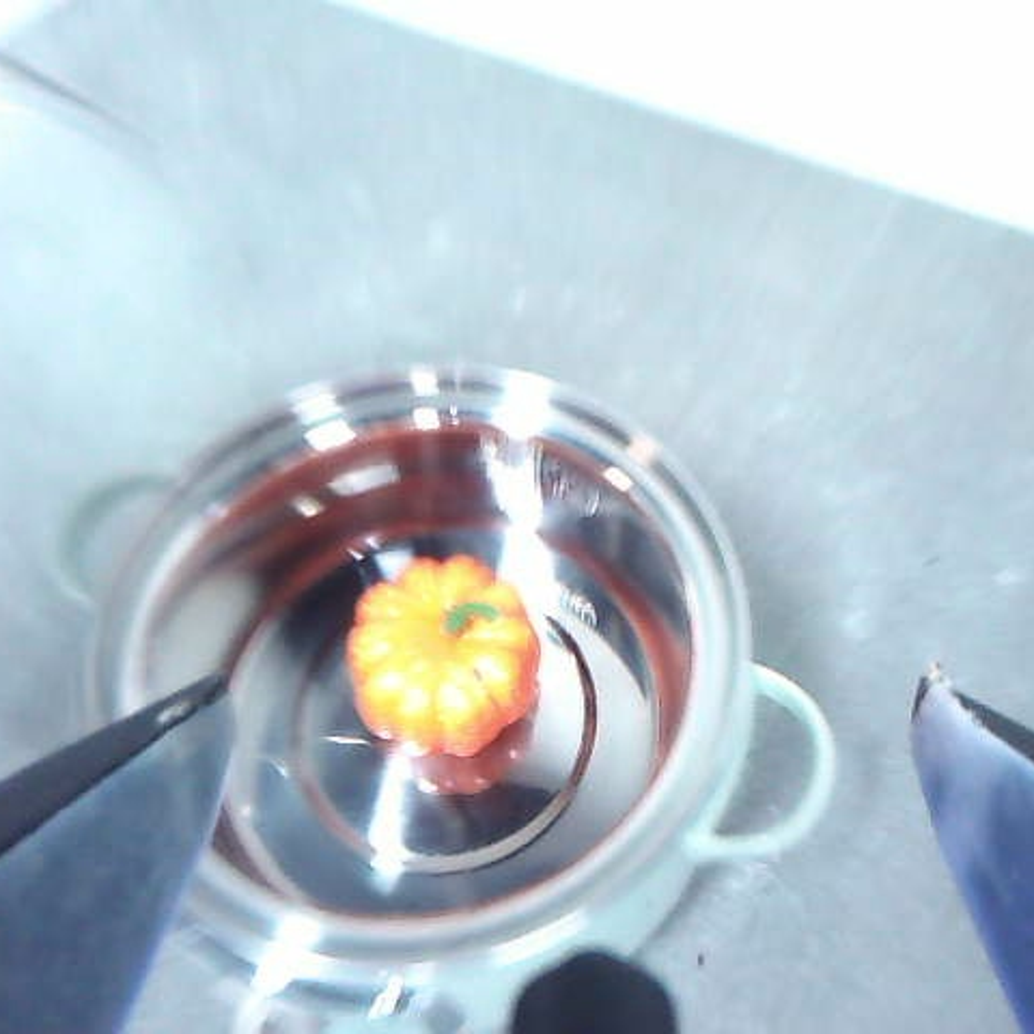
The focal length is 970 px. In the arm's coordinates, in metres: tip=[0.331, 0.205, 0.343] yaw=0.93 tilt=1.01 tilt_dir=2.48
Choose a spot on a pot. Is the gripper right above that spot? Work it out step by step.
Pot: pixel (720, 625)
Spot straight below the gripper: (543, 997)
Offset right in the image ~ 0.061 m
Offset up in the image ~ 0.119 m
Image right, in the arm's axes = (cos(yaw), sin(yaw)) = (cos(0.93), sin(0.93)) = (0.598, 0.802)
Image up, in the arm's axes = (-sin(yaw), cos(yaw)) = (-0.802, 0.598)
Move = offset right * image right + offset up * image up = 0.061 * (0.598, 0.802) + 0.119 * (-0.802, 0.598) = (-0.059, 0.120) m
New position = tip + move = (0.331, 0.205) + (-0.059, 0.120) = (0.272, 0.325) m
Length of the move = sqrt((-0.059)**2 + 0.120**2) = 0.134 m
Lined up (within 0.02 m)? 0.134 >= 0.02, so no
